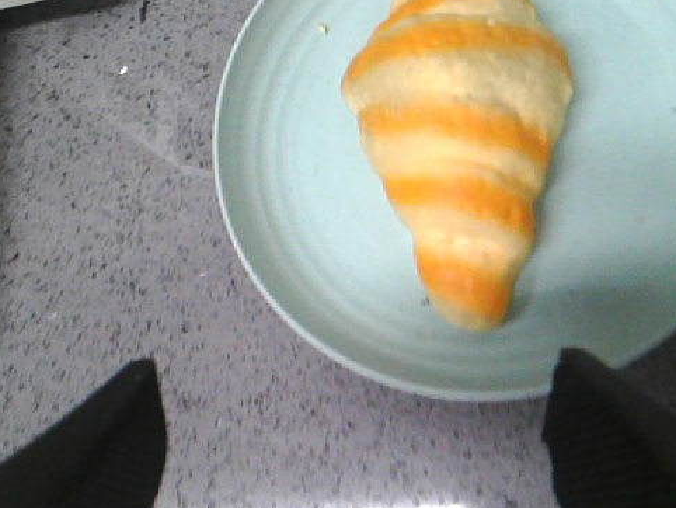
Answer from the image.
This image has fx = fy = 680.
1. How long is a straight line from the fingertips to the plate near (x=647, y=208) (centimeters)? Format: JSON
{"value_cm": 17.5}
